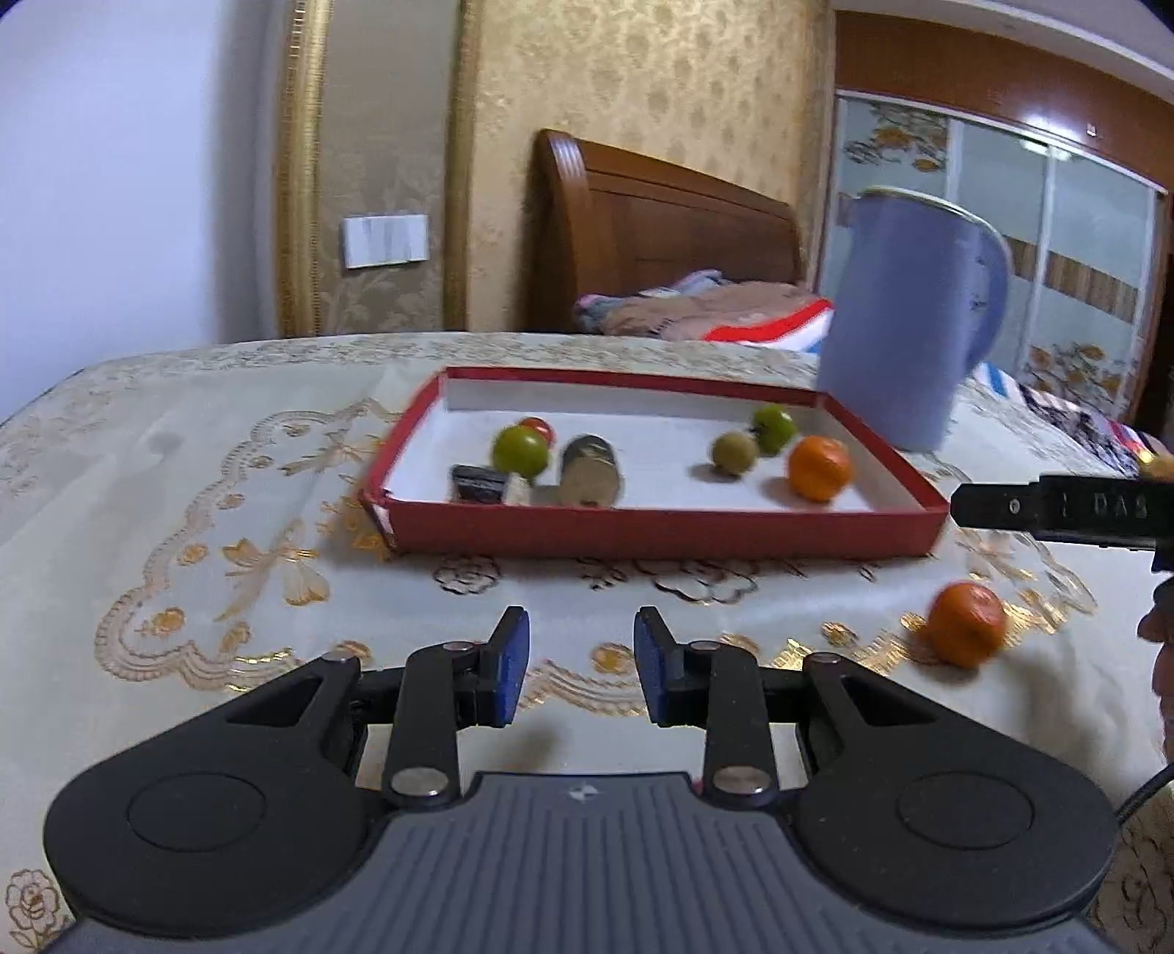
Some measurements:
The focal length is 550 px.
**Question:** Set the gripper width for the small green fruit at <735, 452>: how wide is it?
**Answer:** Probably around 1.2 in.

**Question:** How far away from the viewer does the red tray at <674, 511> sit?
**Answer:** Close to 10.0 in.

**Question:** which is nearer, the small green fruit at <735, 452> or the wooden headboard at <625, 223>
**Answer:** The small green fruit, it seems.

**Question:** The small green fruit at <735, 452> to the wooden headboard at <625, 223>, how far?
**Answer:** They're about 47.2 in apart.

